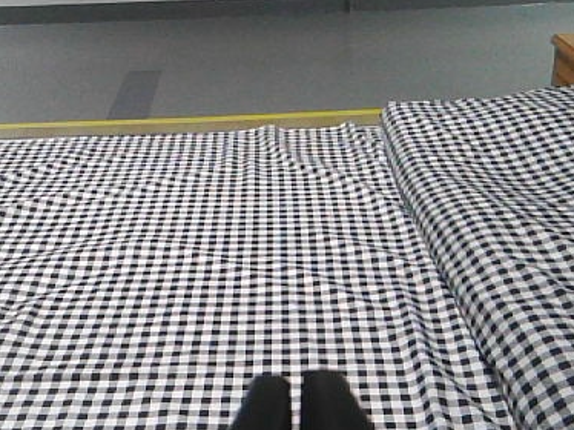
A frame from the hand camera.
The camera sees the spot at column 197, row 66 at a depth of 13 feet.
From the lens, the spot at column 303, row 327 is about 3 feet away.
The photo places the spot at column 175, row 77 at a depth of 12 feet.
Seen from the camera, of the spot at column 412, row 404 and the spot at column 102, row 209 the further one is the spot at column 102, row 209.
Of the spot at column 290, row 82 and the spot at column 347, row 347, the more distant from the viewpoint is the spot at column 290, row 82.
